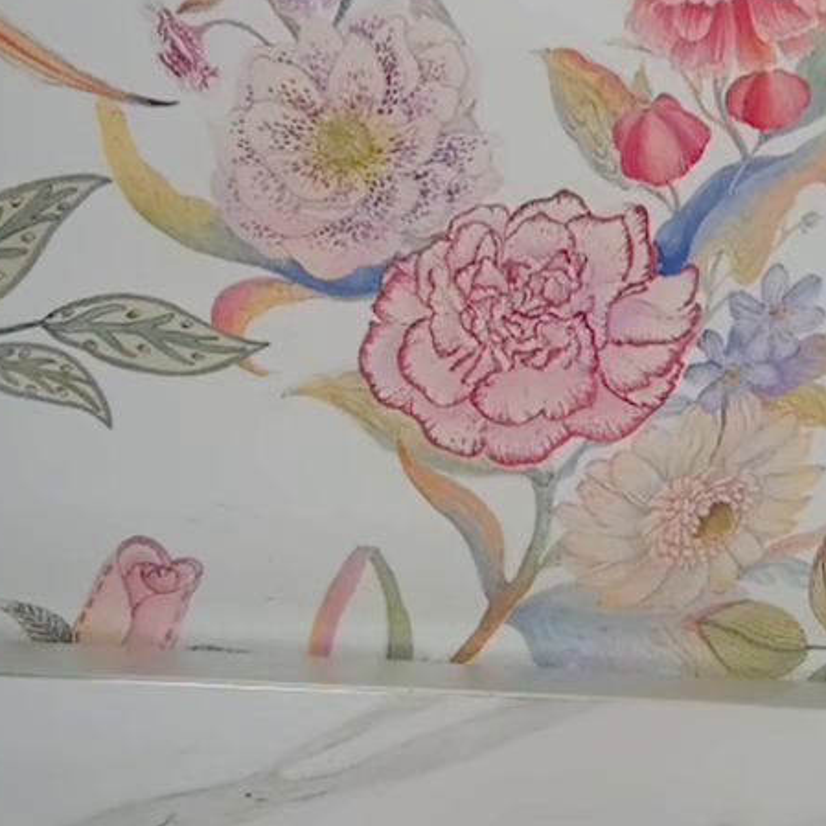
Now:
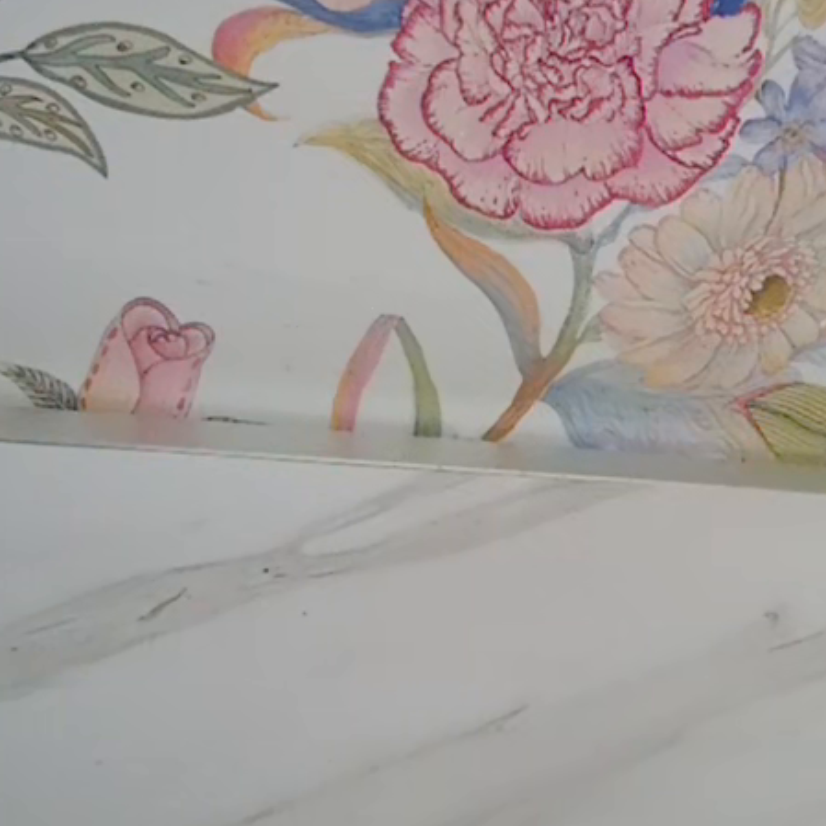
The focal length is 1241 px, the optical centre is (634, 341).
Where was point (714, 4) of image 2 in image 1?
[658, 266]
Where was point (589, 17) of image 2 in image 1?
[547, 279]
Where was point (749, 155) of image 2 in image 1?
[693, 395]
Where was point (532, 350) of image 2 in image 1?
[497, 576]
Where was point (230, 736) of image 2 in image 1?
out of view
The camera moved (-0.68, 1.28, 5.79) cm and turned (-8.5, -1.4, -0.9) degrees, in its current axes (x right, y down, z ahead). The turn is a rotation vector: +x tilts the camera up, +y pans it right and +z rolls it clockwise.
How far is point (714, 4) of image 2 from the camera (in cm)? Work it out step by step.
Match in image 1: (658, 266)
Lens distortion: small, but non-square pixels can throw off triangulation
Depth ~ 51.9 cm
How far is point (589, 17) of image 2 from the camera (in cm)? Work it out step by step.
Match in image 1: (547, 279)
Lens distortion: small, but non-square pixels can throw off triangulation
Depth ~ 51.1 cm
